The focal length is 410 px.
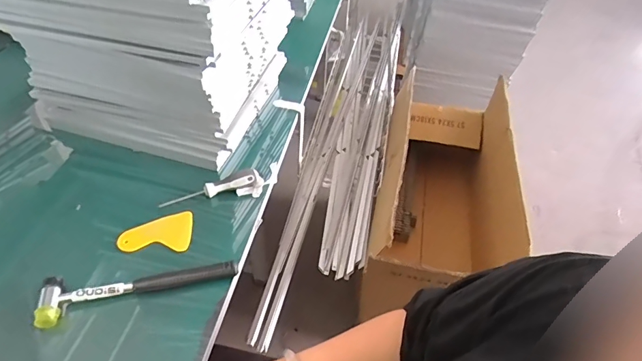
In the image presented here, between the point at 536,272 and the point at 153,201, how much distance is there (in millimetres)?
721

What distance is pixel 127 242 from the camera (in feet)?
1.965

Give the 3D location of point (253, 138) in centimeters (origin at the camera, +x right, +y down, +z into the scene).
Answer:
(-13.3, -8.2, 81.5)

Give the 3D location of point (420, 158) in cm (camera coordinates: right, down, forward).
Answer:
(27.2, -6.0, 113.1)

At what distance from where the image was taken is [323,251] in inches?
31.90

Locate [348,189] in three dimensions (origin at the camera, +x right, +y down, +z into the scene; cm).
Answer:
(6.3, 2.1, 94.9)

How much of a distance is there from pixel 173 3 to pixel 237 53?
0.547 feet

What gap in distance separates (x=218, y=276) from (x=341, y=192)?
435 mm

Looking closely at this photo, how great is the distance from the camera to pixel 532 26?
1.299 m

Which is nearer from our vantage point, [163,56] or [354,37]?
[163,56]

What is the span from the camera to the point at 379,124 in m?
1.101

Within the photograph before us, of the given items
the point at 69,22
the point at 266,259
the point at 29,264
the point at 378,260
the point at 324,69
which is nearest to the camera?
the point at 69,22

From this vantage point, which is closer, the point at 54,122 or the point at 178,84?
the point at 178,84

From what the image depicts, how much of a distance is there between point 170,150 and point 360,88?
2.177 feet

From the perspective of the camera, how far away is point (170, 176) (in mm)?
760

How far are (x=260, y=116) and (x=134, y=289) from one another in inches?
15.99

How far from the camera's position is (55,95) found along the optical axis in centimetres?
68.7

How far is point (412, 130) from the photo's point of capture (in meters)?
1.100

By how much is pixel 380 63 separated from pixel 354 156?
17.25 inches

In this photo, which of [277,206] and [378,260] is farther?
[277,206]

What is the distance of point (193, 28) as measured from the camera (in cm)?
49.1

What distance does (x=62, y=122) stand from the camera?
728 mm

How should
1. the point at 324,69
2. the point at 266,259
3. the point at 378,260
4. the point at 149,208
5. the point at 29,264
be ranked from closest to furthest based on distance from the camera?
the point at 378,260 → the point at 149,208 → the point at 29,264 → the point at 266,259 → the point at 324,69
